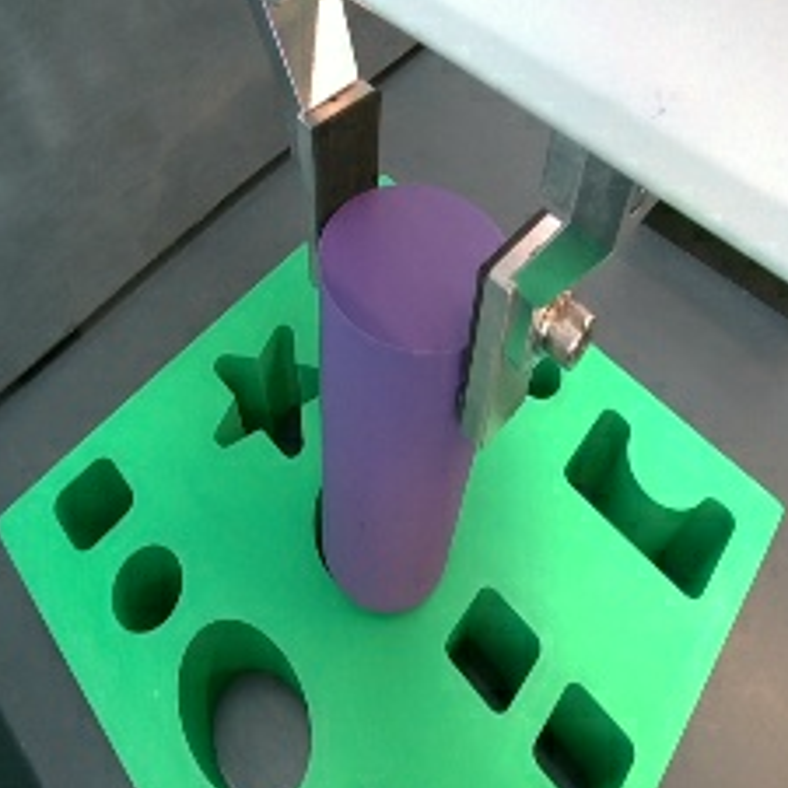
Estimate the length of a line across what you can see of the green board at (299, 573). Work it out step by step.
True size ~ 24.9 cm
Edges: (60, 463), (674, 746)
Size in the image = sqrt((674 - 60)**2 + (746 - 463)**2) = 676 px
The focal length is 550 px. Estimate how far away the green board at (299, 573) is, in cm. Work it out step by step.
Depth = focal length * true size / size in the image = 550 * 24.9 / 676 = 20.3 cm
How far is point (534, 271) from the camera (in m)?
0.11
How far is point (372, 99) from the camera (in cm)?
14.4
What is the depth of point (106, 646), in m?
0.20
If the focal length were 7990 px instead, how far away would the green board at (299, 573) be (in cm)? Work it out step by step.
Depth = focal length * true size / size in the image = 7990 * 24.9 / 676 = 294.3 cm
